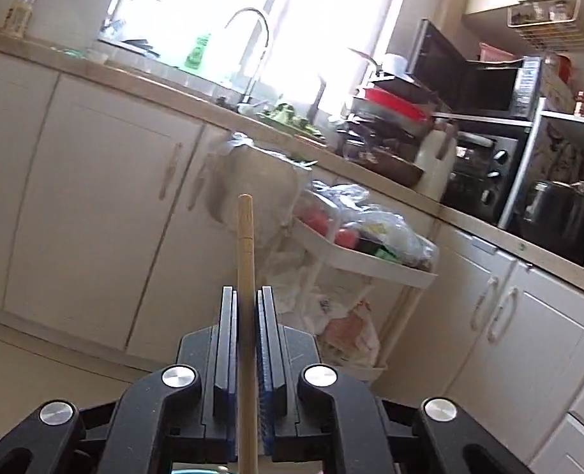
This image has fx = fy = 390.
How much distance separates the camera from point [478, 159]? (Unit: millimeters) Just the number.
1250
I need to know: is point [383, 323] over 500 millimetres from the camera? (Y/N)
Y
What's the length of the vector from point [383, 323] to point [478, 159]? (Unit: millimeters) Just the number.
662
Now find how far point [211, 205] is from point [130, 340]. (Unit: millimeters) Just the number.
462
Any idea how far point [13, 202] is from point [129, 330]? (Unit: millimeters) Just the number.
465
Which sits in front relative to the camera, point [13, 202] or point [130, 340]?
point [13, 202]
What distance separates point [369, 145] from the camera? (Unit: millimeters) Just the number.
1084
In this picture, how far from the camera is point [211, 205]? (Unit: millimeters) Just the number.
903
